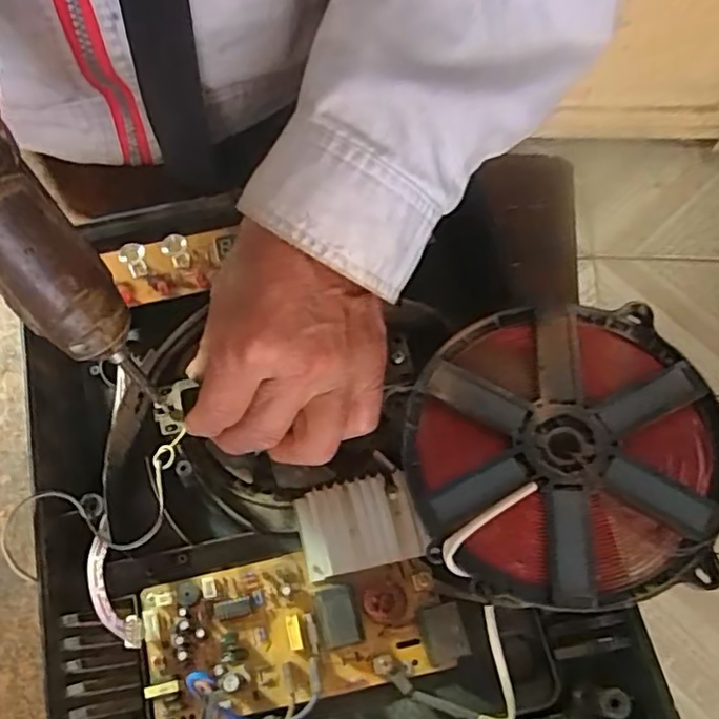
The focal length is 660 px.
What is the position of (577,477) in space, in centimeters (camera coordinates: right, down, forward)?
(10.0, 5.7, 31.1)

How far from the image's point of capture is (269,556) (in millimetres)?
344

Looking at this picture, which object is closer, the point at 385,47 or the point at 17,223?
the point at 17,223

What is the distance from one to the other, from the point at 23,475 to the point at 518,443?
0.281 m

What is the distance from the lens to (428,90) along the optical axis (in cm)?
28.6

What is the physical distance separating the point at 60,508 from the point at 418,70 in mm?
261

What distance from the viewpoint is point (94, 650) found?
29.6 cm

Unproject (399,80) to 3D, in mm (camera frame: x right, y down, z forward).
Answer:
(14, -111, 286)

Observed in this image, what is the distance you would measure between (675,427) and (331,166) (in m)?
0.204

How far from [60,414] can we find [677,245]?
1274 mm

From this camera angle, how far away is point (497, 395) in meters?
0.333

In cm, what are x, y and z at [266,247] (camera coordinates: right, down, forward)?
(-4.3, -4.7, 29.7)

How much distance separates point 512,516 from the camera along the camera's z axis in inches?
12.37

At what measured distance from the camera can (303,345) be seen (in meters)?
0.286

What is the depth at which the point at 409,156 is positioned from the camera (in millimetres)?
293

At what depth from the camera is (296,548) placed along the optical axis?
13.48 inches

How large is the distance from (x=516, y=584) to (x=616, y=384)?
0.372 feet

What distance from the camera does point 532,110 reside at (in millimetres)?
317

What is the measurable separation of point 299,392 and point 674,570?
185 millimetres
